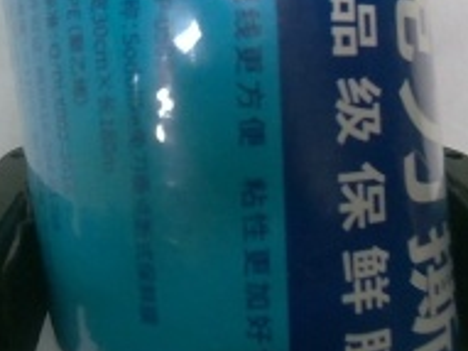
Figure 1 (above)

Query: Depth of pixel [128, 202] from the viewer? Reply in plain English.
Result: Measured from the camera, pixel [128, 202] is 5.9 cm away.
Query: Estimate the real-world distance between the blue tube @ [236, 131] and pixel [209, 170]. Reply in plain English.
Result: The distance from the blue tube @ [236, 131] to pixel [209, 170] is 0.5 cm.
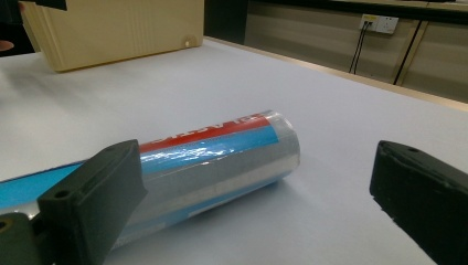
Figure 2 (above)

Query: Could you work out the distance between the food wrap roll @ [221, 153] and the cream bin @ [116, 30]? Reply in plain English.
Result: The straight-line distance between the food wrap roll @ [221, 153] and the cream bin @ [116, 30] is 40.4 cm.
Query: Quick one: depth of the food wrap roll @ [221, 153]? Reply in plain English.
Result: In this image, the depth of the food wrap roll @ [221, 153] is roughly 16.0 cm.
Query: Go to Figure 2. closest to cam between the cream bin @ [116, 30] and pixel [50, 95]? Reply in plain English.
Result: Of the cream bin @ [116, 30] and pixel [50, 95], the shallower in depth is pixel [50, 95].
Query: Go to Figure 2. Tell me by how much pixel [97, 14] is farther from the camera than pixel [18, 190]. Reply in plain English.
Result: From the viewpoint, pixel [97, 14] is farther than pixel [18, 190] by approximately 29.4 cm.
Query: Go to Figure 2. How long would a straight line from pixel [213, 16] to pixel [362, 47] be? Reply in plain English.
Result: The straight-line distance between pixel [213, 16] and pixel [362, 47] is 81.9 cm.
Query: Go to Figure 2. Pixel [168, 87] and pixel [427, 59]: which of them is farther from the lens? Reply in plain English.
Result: Between pixel [168, 87] and pixel [427, 59], the greater distance from the camera belongs to pixel [427, 59].
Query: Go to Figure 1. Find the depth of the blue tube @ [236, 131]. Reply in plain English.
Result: Looking through the camera, the blue tube @ [236, 131] is about 5.5 cm away.
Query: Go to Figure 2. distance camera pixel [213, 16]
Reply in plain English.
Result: Pixel [213, 16] appears at a camera distance of 124.3 cm.
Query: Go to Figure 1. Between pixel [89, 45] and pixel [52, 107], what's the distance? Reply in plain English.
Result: Pixel [52, 107] lies at a distance from pixel [89, 45] of about 1.0 cm.
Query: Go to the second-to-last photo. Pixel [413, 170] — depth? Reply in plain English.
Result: Seen from the camera, pixel [413, 170] lies at a depth of 6.1 cm.
